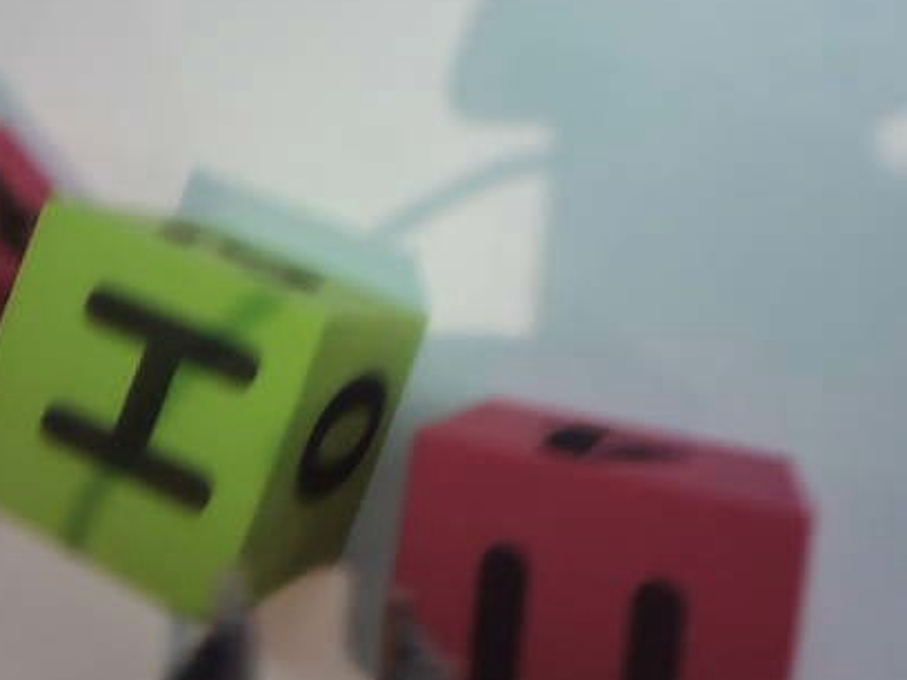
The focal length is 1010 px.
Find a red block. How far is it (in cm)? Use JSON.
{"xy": [605, 572], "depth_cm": 12.9}
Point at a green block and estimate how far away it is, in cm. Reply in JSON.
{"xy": [185, 398], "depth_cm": 15.0}
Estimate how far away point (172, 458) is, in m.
0.150
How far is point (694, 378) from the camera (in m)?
0.176
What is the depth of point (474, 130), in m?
0.192
